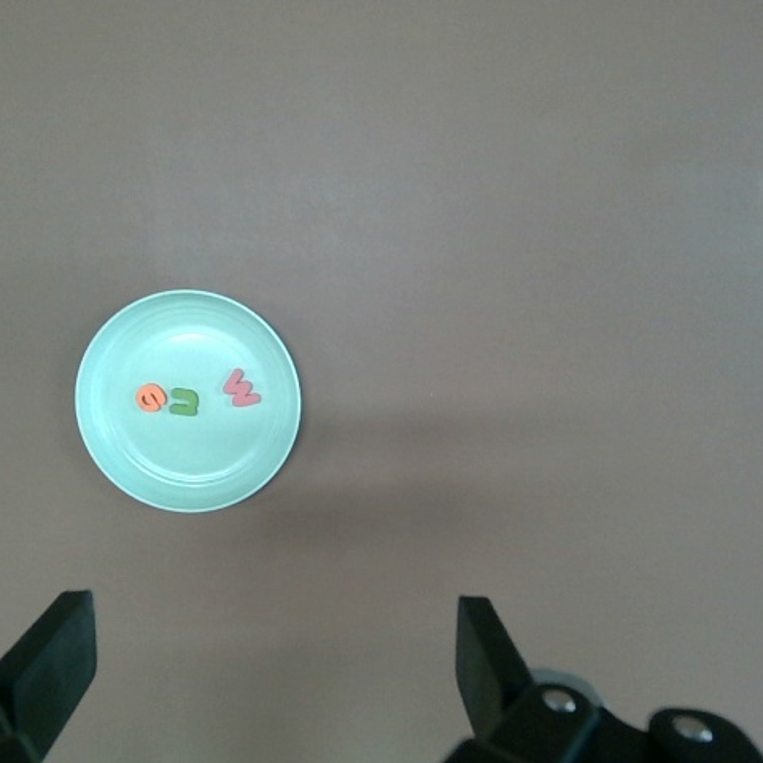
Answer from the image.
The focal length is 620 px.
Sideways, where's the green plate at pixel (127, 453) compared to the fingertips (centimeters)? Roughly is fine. left: 16 cm
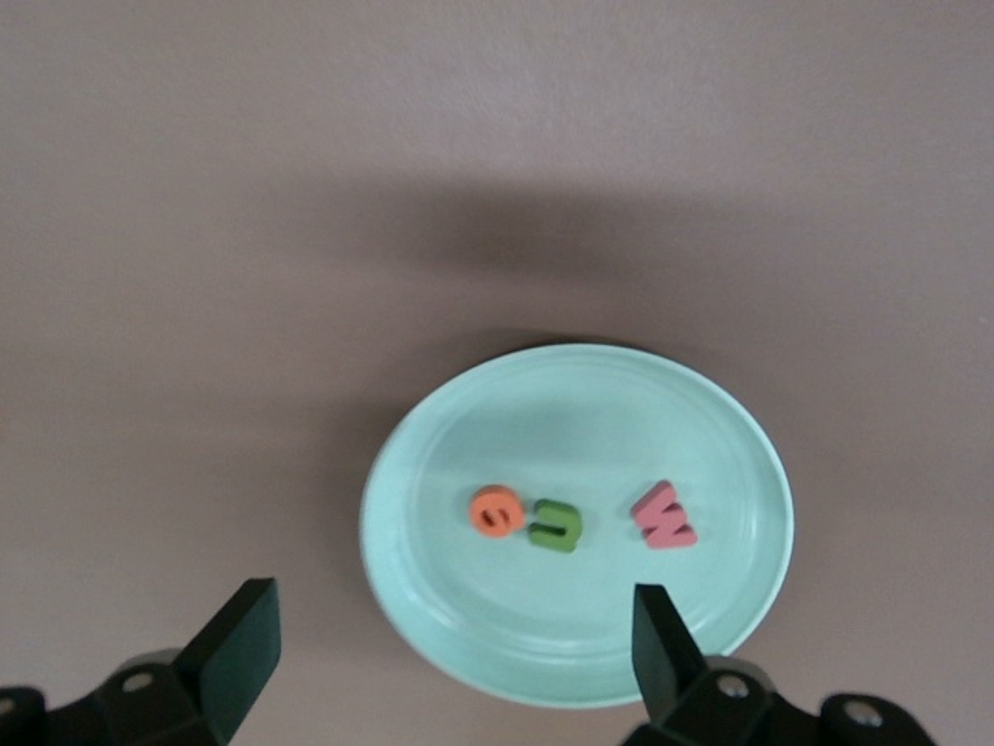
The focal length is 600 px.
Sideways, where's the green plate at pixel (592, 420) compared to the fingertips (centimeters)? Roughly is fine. right: 5 cm
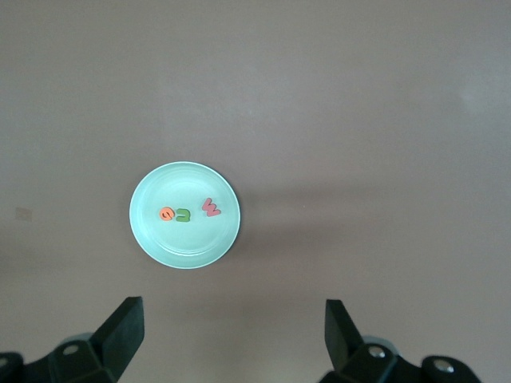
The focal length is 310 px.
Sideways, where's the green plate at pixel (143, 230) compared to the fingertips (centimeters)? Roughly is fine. left: 20 cm
